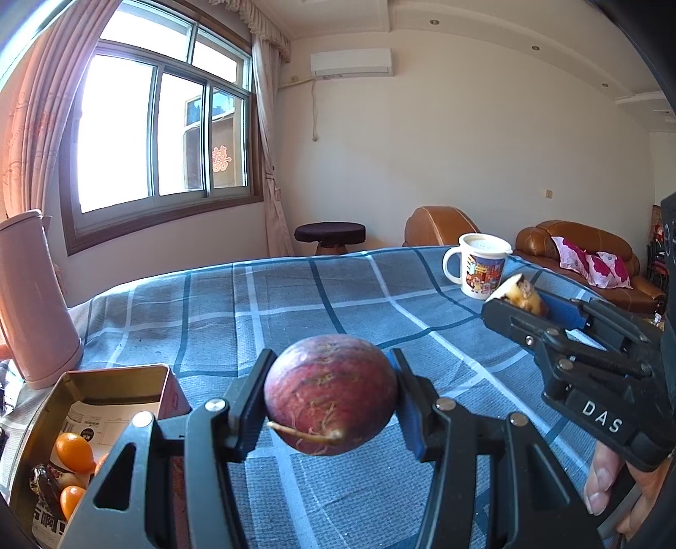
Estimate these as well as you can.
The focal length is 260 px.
Verify: the blue checked tablecloth @ 295,295 has smaller depth from the camera than the round purple-red passion fruit @ 331,399.
Answer: No.
Verify: the surface at 375,385 has smaller depth from the camera than the surface at 358,449.
Answer: Yes.
Verify: the surface at 449,117 has smaller depth from the camera than the surface at 173,256.
Answer: No.
Verify: the surface at 172,146 has smaller depth from the camera than the surface at 378,370.
Answer: No.
distance camera the surface at 260,84
In inches, please.
Answer: 65.3
How long would a straight line from the round purple-red passion fruit @ 331,399 to the blue checked tablecloth @ 295,295 be in inches?
Answer: 12.3
